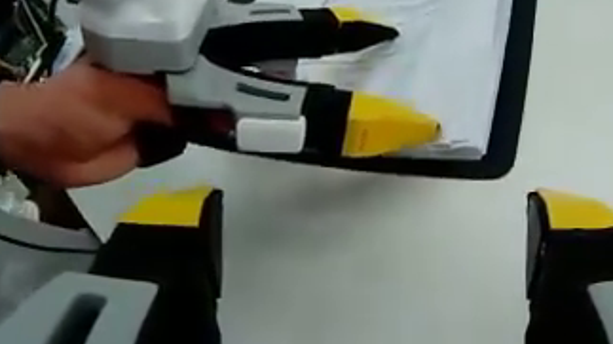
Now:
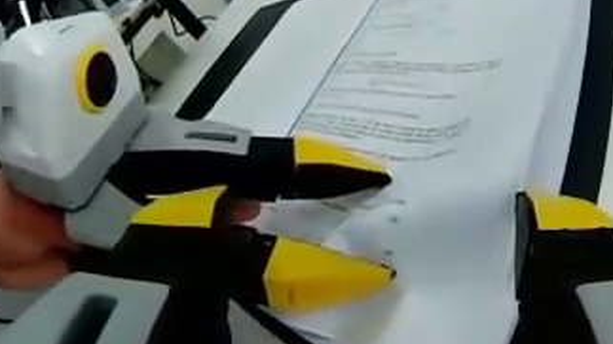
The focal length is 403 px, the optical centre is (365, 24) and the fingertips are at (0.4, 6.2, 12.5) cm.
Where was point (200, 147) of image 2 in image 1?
[265, 18]
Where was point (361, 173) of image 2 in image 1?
[382, 28]
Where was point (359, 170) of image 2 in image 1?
[381, 25]
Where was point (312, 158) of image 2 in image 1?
[349, 17]
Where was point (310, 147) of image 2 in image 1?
[344, 11]
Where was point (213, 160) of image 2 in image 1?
[277, 27]
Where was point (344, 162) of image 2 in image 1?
[371, 20]
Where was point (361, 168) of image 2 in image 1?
[382, 24]
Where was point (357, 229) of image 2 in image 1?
[385, 73]
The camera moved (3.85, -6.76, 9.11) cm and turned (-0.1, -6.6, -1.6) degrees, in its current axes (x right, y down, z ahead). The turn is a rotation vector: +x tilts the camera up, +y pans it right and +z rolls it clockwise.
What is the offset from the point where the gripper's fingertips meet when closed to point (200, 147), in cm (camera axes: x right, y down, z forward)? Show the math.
Same point in image 1: (265, 18)
Lens distortion: too large to triangulate
Estimated depth ≈ 17.7 cm
Right of the camera ≈ -8.0 cm
Down from the camera ≈ 5.9 cm
Offset = (right, down, depth) - fingertips = (-8.0, 5.9, 17.7) - (0.4, 6.2, 12.5) = (-8.4, -0.3, 5.2) cm
Between the fingers? no
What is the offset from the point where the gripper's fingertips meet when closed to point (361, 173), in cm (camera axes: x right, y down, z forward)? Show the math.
Same point in image 1: (382, 28)
Lens distortion: small
With the camera's turn undone = (382, 28) rotated by (0.1, 6.6, 1.6) degrees = (429, 28)
Shift in y = 28 - 173 = -145 px
Pixels from centre = 28 - 24 = 4 px
Depth = (focal length · move down - pixels from centre · move ahead) / shift = (403 · (-6.76) - 4 · 9.11) / (-145) = (-2724.28 - 36.44) / (-145) = -2760.72 / (-145) = 19.0 cm
Right of the camera ≈ -0.2 cm
Down from the camera ≈ 7.4 cm
Offset = (right, down, depth) - fingertips = (-0.2, 7.4, 19.0) - (0.4, 6.2, 12.5) = (-0.6, 1.2, 6.5) cm
Between the fingers? no
